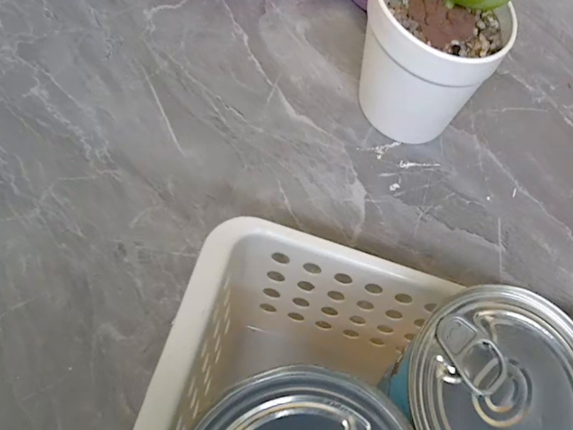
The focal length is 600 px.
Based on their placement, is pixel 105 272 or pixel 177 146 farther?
pixel 177 146

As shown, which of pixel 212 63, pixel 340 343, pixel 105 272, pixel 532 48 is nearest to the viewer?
pixel 340 343

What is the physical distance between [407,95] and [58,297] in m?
0.219

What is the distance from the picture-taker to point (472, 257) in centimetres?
36.9

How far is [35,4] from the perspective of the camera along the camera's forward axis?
41.7 cm

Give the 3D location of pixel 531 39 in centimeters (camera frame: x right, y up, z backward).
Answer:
(21.2, 14.0, -49.2)

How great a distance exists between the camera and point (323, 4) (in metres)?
0.465

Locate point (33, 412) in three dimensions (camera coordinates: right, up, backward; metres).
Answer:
(-0.110, -0.085, -0.293)

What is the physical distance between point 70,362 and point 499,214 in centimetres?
26.9

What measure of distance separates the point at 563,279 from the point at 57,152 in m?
0.316

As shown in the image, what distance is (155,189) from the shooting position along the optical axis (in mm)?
362

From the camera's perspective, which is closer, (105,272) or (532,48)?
(105,272)

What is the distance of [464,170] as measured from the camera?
0.405 m

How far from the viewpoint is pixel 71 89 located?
38.9cm

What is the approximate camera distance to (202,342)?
0.233 metres

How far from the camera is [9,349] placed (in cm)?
30.7

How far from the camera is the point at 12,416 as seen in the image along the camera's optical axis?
291mm

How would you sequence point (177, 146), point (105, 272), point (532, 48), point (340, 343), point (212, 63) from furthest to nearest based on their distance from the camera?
point (532, 48)
point (212, 63)
point (177, 146)
point (105, 272)
point (340, 343)

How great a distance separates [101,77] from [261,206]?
0.122 m

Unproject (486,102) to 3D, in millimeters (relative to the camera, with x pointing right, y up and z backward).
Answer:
(155, 80, -444)

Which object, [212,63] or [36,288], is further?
[212,63]

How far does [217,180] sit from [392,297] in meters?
0.143
